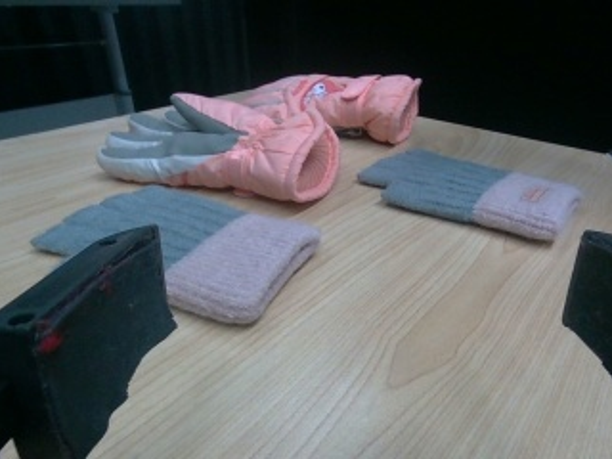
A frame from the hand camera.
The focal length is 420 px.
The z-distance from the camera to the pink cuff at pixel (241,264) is 21 centimeters.
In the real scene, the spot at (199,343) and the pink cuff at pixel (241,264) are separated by 4 centimeters, point to point.
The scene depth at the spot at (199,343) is 18 centimeters.
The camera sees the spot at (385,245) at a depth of 25 centimeters.
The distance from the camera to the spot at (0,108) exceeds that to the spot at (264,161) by 135 centimeters.
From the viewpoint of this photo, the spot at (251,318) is 19 centimeters away.
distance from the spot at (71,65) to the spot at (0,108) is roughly 31 centimeters
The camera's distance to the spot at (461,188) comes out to 29 centimeters.
